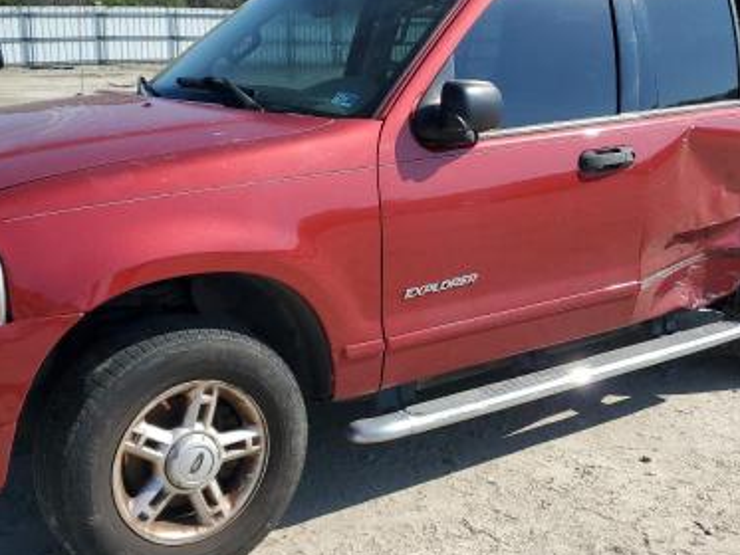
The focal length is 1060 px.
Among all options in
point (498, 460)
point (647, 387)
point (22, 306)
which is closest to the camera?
point (22, 306)

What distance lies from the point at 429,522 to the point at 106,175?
5.53ft

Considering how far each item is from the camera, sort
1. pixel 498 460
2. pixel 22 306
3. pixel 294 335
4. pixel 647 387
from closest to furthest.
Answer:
pixel 22 306 → pixel 294 335 → pixel 498 460 → pixel 647 387

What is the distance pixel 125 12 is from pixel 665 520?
4336cm

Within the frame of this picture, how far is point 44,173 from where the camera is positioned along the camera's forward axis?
9.85 ft

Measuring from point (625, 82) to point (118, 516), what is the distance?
8.30ft

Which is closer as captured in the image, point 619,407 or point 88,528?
point 88,528

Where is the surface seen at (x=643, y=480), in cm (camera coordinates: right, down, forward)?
(106, 79, 412)

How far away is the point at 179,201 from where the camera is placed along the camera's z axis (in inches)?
121

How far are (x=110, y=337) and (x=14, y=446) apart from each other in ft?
1.50

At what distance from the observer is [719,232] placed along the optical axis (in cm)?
463

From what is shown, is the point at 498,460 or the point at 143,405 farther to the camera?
the point at 498,460

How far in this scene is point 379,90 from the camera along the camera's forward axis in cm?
363

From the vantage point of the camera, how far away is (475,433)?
4.56 m

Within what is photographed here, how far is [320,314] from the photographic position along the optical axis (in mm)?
3407

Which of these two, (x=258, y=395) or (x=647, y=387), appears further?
(x=647, y=387)

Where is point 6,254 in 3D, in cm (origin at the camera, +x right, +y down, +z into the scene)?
(-98, -6, 284)

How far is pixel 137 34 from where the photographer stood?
4465 centimetres

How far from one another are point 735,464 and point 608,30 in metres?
1.81

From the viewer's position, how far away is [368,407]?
4.83 m

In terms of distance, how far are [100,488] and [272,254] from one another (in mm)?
853

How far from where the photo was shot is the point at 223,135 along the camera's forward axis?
133 inches

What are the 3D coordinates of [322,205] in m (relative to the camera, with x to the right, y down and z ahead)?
(-0.15, -0.23, 3.35)
